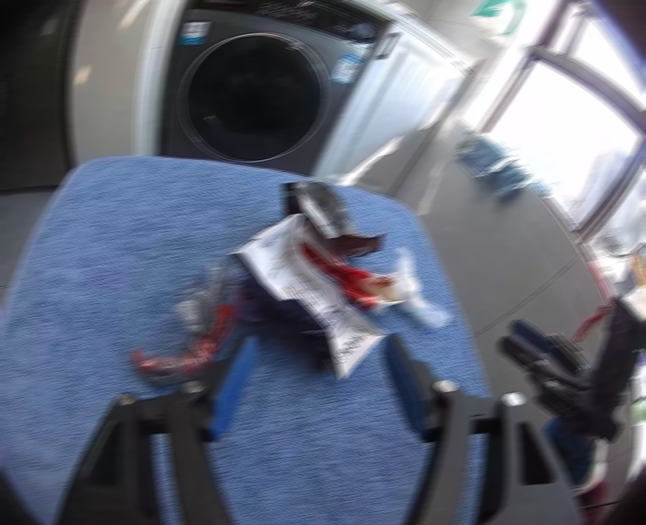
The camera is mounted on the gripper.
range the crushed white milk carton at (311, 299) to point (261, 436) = 0.115 metres
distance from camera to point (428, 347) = 0.268 metres
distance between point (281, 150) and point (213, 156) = 0.254 metres
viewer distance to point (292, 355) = 0.205 metres
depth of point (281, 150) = 0.820 metres
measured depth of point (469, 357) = 0.285 metres
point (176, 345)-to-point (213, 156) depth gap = 0.606 metres
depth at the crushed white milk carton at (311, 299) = 0.188 metres
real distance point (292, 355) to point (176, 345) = 0.100 metres
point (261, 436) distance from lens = 0.155 metres
